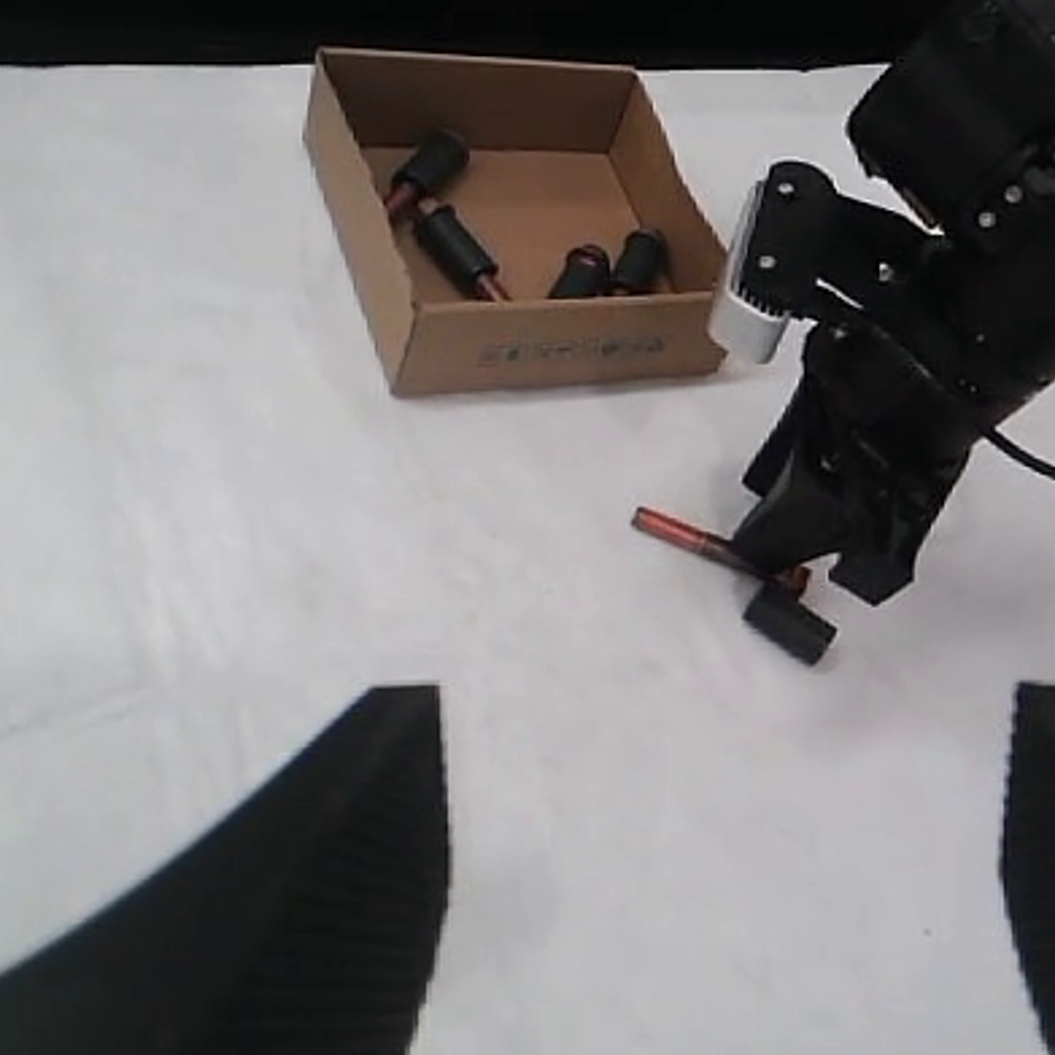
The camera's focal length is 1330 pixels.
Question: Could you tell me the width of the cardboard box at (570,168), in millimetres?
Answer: 155

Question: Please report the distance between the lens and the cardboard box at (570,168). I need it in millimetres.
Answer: 641

